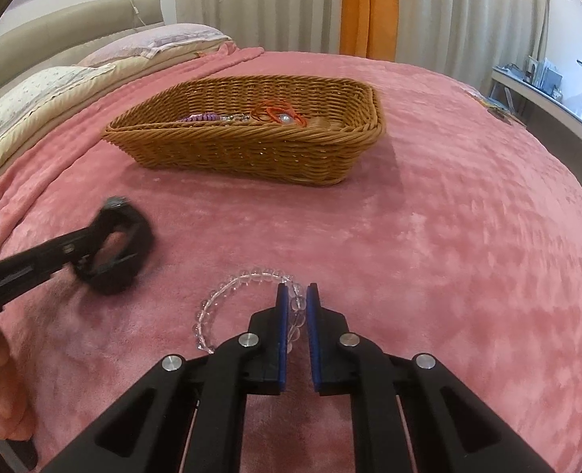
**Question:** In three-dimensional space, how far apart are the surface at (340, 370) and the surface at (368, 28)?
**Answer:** about 199.3 centimeters

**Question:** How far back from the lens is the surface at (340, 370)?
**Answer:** about 6.5 centimeters

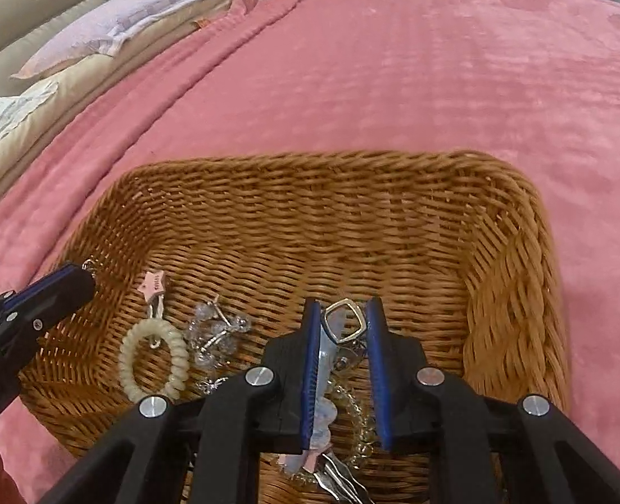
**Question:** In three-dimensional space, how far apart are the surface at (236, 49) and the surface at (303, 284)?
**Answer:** about 64.1 centimeters

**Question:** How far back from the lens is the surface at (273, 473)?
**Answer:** about 13.5 centimeters

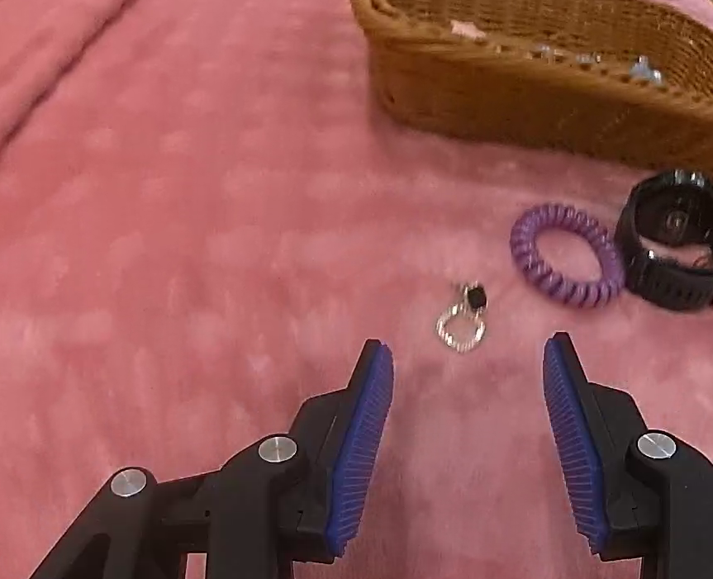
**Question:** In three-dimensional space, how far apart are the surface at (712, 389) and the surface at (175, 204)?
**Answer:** about 21.7 centimeters

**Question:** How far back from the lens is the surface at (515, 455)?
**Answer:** about 13.9 centimeters

